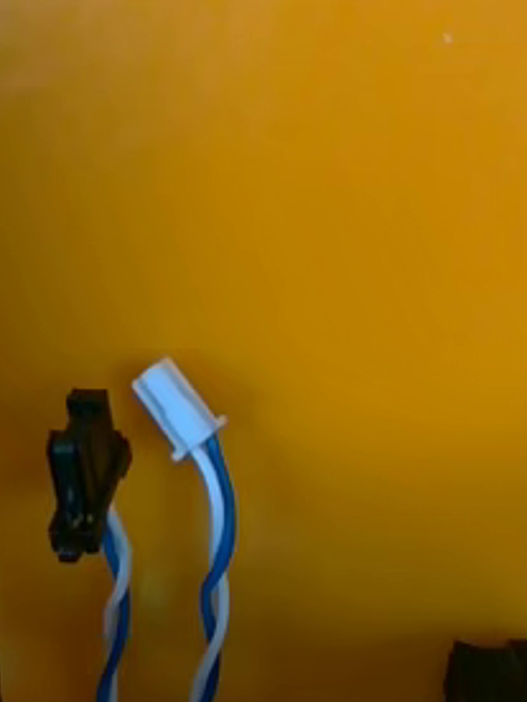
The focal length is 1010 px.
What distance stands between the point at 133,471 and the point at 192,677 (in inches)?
1.01

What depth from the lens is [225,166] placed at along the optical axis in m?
0.086

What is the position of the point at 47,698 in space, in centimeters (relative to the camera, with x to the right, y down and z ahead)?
(-2.4, 3.8, 11.9)

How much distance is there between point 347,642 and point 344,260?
0.042 metres

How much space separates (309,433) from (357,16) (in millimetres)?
39

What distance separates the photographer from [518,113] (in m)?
0.080

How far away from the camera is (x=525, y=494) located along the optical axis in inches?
3.82

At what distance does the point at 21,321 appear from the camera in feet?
0.316

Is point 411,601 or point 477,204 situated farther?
point 411,601

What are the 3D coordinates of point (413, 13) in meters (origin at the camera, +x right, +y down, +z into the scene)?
(0.012, -0.027, 0.078)

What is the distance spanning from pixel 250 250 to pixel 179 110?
0.046 feet

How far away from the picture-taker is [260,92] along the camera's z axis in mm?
82

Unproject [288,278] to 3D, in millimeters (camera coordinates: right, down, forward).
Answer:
(2, -7, 90)

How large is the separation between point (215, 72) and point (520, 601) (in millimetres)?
59

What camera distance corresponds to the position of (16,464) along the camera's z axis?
10.4 cm

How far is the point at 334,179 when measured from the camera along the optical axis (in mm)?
85

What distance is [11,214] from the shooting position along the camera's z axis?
3.59 inches

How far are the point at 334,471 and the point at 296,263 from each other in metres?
0.022

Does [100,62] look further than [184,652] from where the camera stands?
No

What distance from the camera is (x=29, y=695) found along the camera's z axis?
119mm
